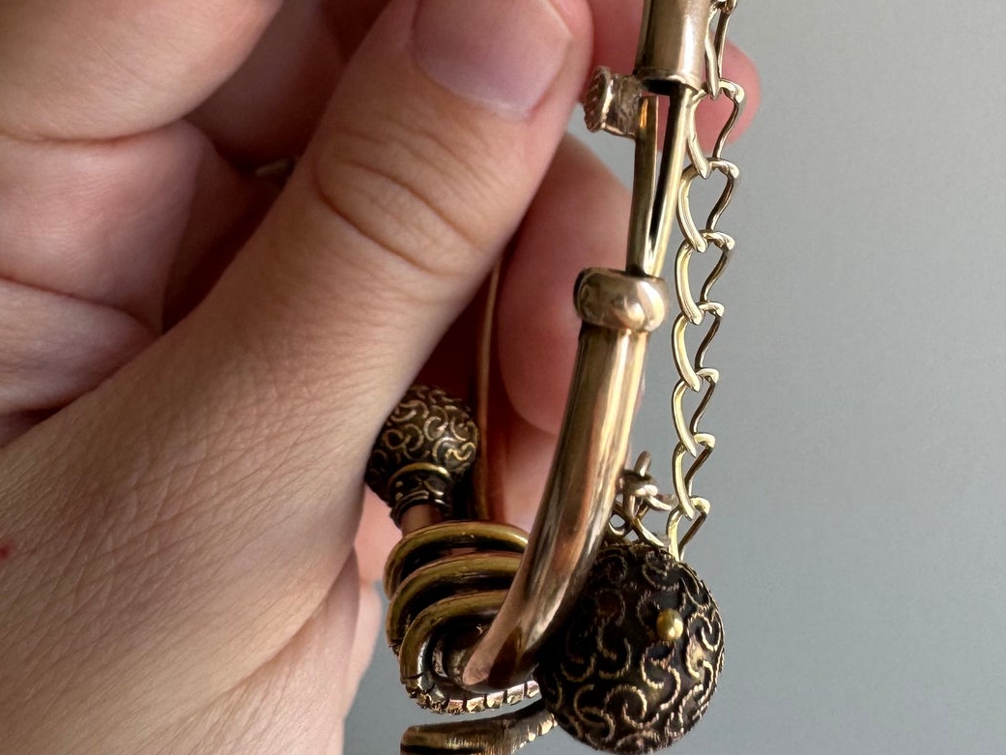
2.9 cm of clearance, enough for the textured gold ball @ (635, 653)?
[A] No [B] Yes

B

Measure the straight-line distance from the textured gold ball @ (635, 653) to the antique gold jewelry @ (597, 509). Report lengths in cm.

1 cm

